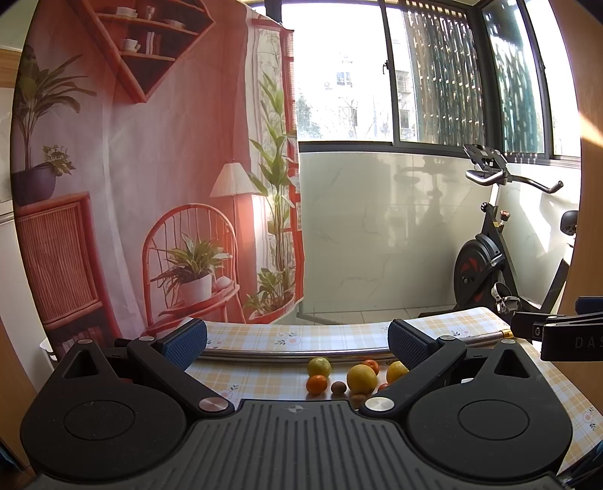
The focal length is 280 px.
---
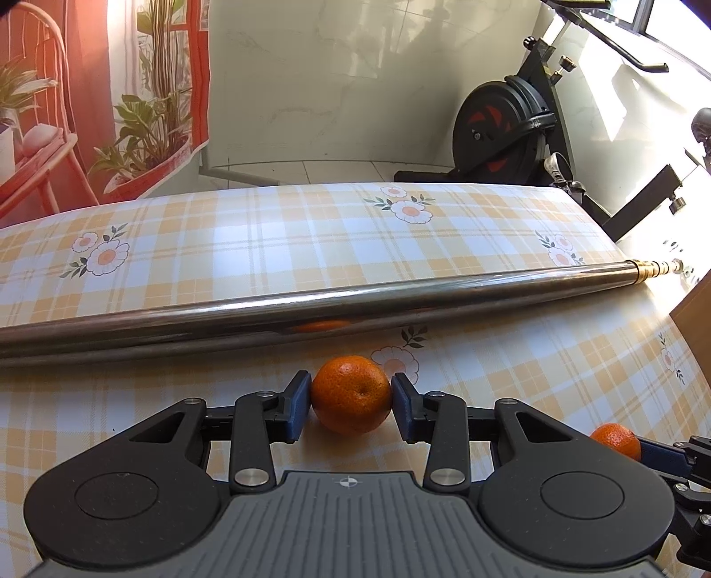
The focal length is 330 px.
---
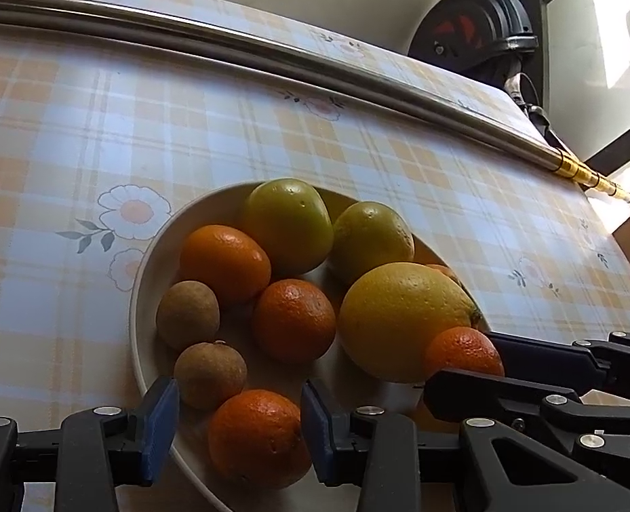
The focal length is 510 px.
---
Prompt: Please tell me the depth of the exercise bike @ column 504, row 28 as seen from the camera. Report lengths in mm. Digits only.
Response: 1173

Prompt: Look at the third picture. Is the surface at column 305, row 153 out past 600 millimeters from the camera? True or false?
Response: false

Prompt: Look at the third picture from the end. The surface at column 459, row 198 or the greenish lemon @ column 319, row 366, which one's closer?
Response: greenish lemon @ column 319, row 366

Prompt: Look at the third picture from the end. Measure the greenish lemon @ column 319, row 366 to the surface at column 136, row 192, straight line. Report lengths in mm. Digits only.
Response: 646

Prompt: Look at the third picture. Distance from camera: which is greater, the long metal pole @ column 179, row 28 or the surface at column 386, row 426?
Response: long metal pole @ column 179, row 28

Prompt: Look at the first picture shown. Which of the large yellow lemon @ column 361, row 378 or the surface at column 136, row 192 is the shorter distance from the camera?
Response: large yellow lemon @ column 361, row 378

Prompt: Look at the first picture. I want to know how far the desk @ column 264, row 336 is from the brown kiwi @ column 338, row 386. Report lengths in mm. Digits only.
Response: 272

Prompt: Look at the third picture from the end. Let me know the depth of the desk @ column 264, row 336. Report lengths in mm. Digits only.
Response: 693

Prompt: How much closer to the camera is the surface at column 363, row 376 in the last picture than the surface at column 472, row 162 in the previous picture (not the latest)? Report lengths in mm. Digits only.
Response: 848

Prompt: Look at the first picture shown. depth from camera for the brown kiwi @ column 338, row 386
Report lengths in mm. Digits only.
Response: 475

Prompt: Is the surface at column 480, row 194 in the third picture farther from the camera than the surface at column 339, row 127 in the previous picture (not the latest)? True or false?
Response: false

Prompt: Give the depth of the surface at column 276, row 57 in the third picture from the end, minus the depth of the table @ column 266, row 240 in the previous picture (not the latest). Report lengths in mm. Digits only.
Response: 852

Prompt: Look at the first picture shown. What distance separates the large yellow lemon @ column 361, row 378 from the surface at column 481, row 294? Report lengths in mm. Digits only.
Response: 1138

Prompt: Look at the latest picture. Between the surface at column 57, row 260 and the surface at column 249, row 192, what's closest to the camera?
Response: surface at column 57, row 260

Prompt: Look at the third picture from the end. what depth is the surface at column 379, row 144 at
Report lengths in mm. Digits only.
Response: 1558

